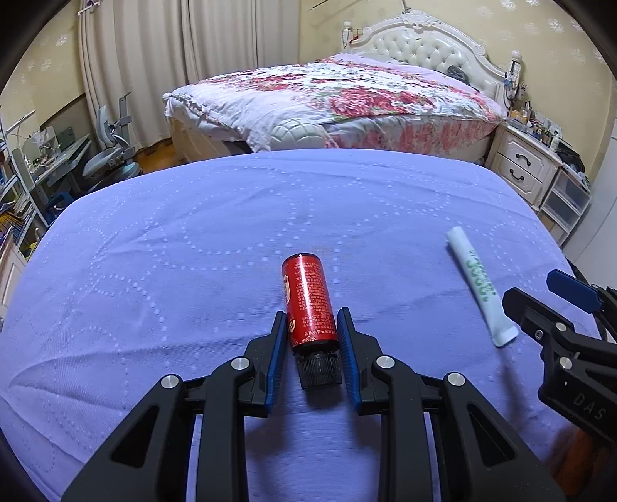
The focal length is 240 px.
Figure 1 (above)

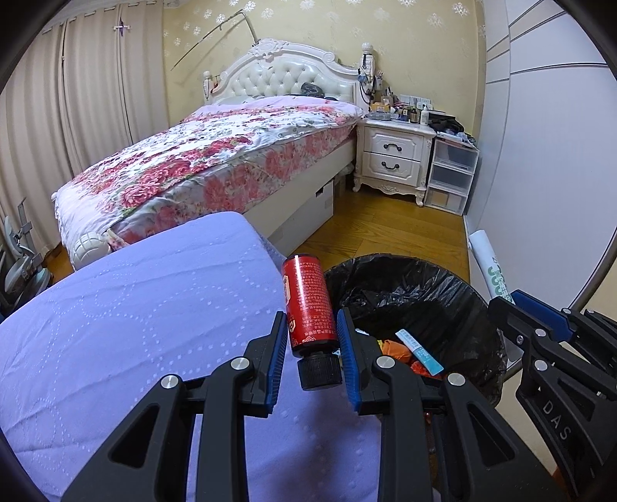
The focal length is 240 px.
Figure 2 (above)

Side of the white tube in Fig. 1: right.
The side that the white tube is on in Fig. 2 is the right.
